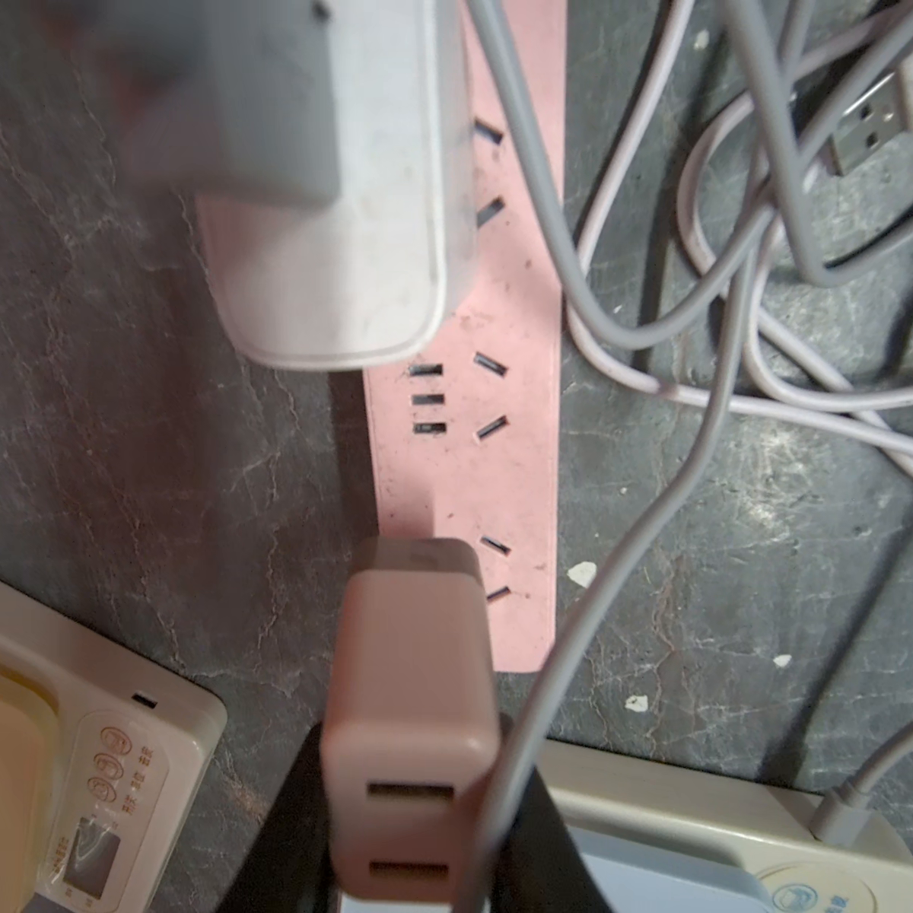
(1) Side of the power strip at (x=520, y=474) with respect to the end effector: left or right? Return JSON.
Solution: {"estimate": "right"}
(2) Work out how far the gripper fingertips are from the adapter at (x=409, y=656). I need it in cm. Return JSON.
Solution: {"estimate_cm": 2.7}
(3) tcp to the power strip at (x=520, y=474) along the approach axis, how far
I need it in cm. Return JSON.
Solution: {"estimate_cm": 4.2}
